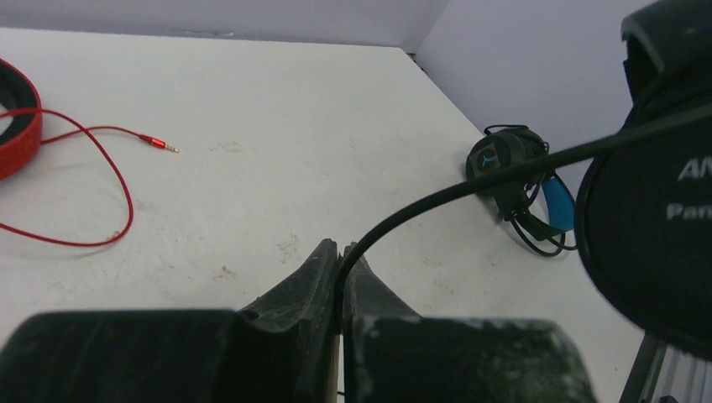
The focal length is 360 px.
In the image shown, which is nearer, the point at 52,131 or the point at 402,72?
the point at 52,131

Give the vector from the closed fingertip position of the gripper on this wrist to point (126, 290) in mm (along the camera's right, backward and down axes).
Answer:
(-174, -133, 49)

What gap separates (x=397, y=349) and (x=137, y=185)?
372 millimetres

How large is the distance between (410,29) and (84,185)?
0.692 m

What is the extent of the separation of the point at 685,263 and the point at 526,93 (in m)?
0.726

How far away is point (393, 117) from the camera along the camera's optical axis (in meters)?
0.617

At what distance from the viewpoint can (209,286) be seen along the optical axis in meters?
0.313

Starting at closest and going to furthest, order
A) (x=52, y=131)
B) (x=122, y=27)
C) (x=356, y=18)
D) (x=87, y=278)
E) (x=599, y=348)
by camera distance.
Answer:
(x=87, y=278), (x=52, y=131), (x=122, y=27), (x=599, y=348), (x=356, y=18)

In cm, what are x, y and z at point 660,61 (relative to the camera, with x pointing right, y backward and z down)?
(8.8, -10.4, -4.2)

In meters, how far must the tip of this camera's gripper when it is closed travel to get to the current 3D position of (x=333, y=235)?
0.259

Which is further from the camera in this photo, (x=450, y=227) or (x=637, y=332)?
(x=637, y=332)

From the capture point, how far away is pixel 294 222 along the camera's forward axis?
0.394 metres

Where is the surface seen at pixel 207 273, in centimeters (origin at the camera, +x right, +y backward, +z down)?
(-12.9, -31.9, 5.9)

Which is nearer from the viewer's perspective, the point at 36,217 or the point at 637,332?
the point at 36,217

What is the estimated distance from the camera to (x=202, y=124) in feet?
1.379

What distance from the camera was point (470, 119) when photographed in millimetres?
807

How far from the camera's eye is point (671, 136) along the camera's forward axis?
8.7cm

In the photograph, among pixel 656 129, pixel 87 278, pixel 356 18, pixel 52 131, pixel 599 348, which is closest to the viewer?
pixel 656 129

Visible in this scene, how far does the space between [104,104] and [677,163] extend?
0.456 m

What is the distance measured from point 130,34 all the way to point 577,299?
28.38 inches

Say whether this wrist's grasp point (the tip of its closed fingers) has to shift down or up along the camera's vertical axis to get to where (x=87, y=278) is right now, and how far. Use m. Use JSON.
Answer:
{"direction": "down", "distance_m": 0.039}

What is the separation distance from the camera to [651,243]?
85 mm

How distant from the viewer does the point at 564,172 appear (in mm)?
693

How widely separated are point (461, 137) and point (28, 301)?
25.20 inches

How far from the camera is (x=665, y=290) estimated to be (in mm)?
81

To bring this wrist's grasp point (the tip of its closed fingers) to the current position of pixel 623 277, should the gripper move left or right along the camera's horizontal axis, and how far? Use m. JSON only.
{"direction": "right", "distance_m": 0.071}

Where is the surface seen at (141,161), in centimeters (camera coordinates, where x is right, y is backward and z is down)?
(-21.0, -35.6, -4.4)
